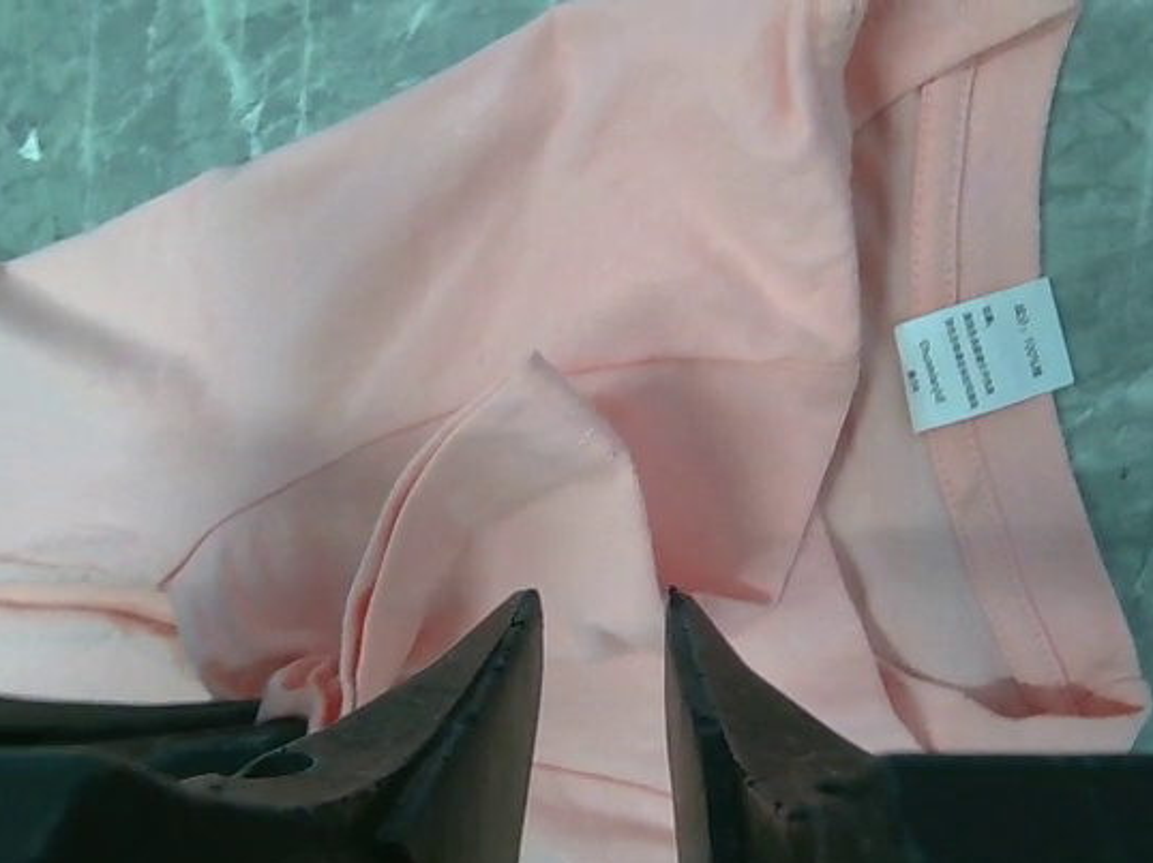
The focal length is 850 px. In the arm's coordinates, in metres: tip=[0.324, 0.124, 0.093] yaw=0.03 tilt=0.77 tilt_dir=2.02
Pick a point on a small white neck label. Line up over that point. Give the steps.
Small white neck label: at (982, 354)
Where the gripper would land: (725, 529)
Offset right in the image ≈ 0.059 m
Offset up in the image ≈ 0.045 m
Image right, in the arm's axes = (cos(yaw), sin(yaw)) = (cos(0.03), sin(0.03)) = (1.000, 0.030)
Image up, in the arm's axes = (-sin(yaw), cos(yaw)) = (-0.030, 1.000)
Move = offset right * image right + offset up * image up = 0.059 * (1.000, 0.030) + 0.045 * (-0.030, 1.000) = (0.058, 0.047) m
Goal = tip + move = (0.324, 0.124) + (0.058, 0.047) = (0.382, 0.171) m
Length of the move = sqrt(0.058^2 + 0.047^2) = 0.075 m
Lined up already (within 0.02 m)? 0.075 >= 0.02, so no
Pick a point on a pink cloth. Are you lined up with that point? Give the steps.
Pink cloth: at (543, 326)
Where the gripper would land: (725, 529)
Offset right in the image ≈ -0.051 m
Offset up in the image ≈ 0.053 m
Image right, in the arm's axes = (cos(yaw), sin(yaw)) = (cos(0.03), sin(0.03)) = (1.000, 0.030)
Image up, in the arm's axes = (-sin(yaw), cos(yaw)) = (-0.030, 1.000)
Move = offset right * image right + offset up * image up = -0.051 * (1.000, 0.030) + 0.053 * (-0.030, 1.000) = (-0.053, 0.051) m
Goal = tip + move = (0.324, 0.124) + (-0.053, 0.051) = (0.271, 0.175) m
Length of the move = sqrt((-0.053)^2 + 0.051^2) = 0.074 m
Lined up (within 0.02 m)? 0.074 >= 0.02, so no
